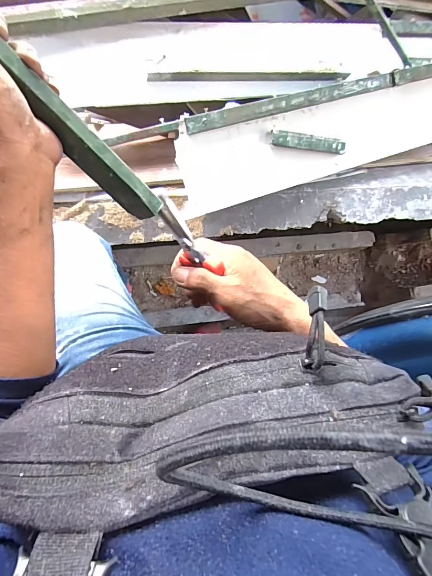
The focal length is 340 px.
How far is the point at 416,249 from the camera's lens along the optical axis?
58.61 inches

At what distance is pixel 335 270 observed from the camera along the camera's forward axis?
1482mm

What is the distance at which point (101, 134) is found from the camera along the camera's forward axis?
0.936 metres

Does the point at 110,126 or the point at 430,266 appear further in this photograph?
the point at 430,266

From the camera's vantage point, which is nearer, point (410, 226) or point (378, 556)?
point (378, 556)

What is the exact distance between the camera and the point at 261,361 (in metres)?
0.197

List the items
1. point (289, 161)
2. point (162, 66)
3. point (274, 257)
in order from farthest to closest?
point (274, 257)
point (289, 161)
point (162, 66)

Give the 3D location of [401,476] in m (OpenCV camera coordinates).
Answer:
(0.100, 0.101, 0.182)

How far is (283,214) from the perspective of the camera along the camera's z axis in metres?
0.913

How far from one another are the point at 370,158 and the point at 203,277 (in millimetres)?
834

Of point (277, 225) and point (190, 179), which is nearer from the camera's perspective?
point (190, 179)

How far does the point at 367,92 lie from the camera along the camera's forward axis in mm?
881

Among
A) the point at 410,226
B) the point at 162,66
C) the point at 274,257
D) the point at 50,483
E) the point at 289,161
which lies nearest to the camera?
the point at 50,483

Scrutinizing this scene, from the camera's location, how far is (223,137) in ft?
2.559

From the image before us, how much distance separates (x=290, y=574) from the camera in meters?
0.157

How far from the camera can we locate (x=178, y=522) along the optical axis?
0.160 metres

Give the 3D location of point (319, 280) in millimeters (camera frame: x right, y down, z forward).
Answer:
(446, -31, 1457)

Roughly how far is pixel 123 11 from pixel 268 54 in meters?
0.347

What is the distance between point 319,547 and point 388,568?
31mm

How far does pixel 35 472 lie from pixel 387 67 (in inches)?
45.99

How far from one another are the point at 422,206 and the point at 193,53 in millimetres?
746

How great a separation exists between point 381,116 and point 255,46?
385 millimetres

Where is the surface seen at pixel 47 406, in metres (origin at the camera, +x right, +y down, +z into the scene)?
(-0.078, 0.055, 0.157)
